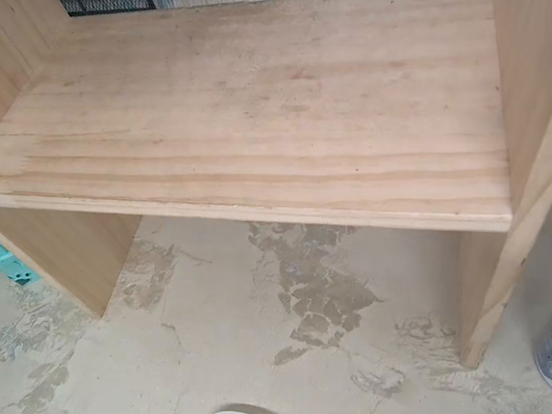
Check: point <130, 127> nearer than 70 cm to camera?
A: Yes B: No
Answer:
A
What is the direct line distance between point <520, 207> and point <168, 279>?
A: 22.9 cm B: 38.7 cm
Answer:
B
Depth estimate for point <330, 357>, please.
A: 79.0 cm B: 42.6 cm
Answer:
B
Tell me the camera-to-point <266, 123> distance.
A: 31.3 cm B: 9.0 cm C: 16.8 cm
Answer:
A
